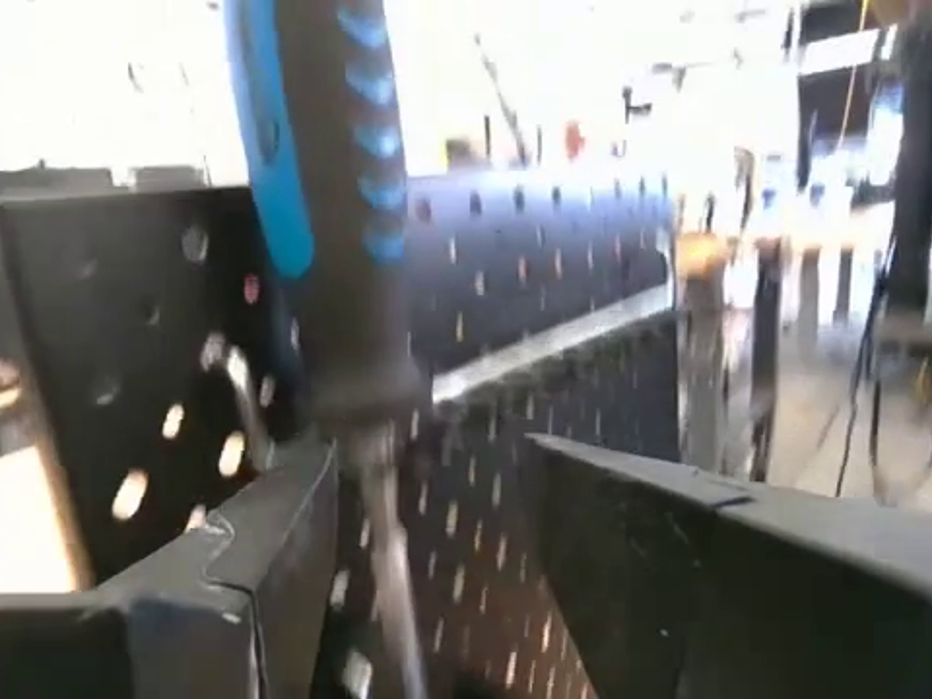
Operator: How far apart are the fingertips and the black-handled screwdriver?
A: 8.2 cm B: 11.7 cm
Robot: A
